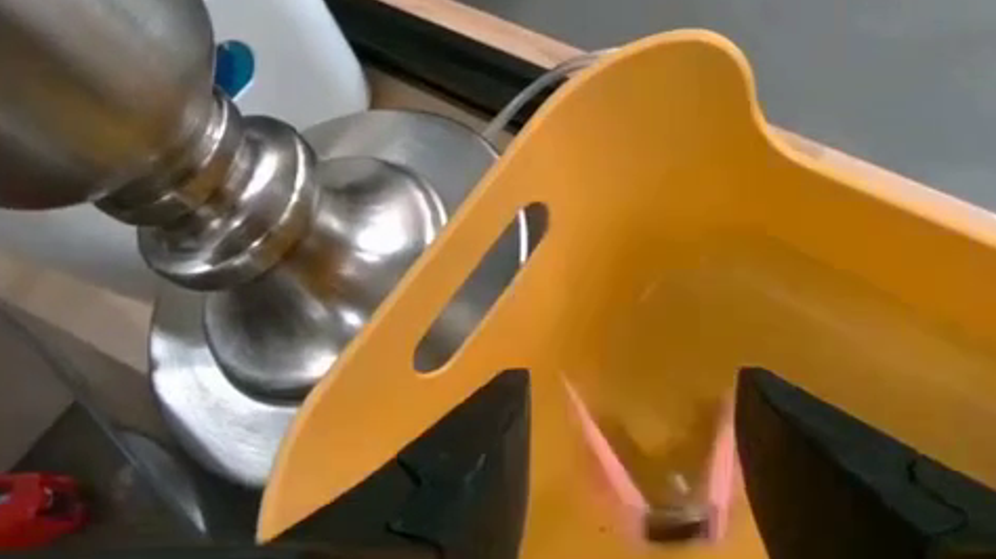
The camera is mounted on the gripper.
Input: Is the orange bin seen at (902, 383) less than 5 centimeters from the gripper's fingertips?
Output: no
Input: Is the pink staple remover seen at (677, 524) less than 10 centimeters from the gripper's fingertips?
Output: yes
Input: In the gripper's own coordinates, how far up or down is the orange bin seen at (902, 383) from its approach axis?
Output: 3.0 centimeters down
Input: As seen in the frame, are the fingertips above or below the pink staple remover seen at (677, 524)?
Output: above
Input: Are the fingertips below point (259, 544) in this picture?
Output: no
